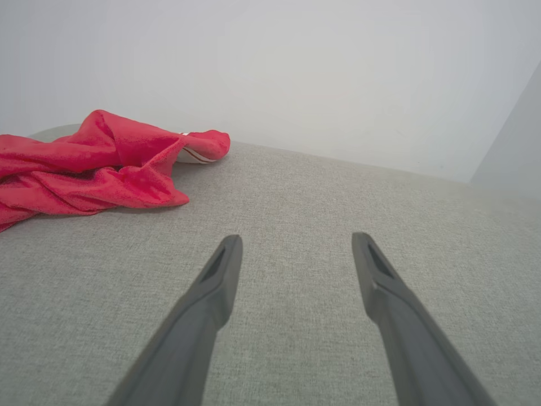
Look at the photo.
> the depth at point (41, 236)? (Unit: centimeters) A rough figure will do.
25
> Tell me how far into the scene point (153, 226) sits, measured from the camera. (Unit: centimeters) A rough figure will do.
27
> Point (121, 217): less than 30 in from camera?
yep
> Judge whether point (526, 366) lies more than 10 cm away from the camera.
yep
